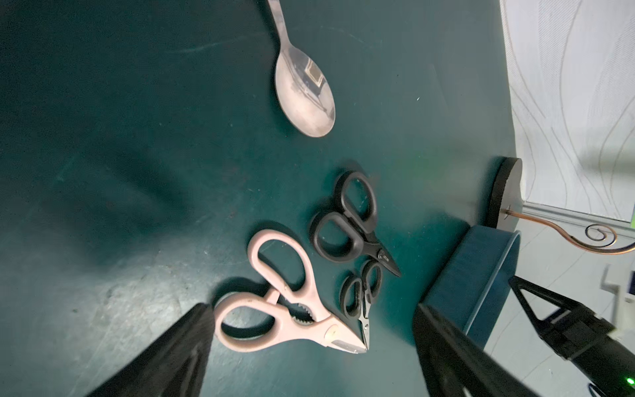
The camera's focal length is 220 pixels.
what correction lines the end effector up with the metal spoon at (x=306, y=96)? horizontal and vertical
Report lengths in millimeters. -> 5 mm left; 77 mm up.
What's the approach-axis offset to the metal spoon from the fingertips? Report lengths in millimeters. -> 75 mm.
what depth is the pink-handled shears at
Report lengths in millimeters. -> 172 mm.
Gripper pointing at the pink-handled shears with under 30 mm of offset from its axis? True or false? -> False.
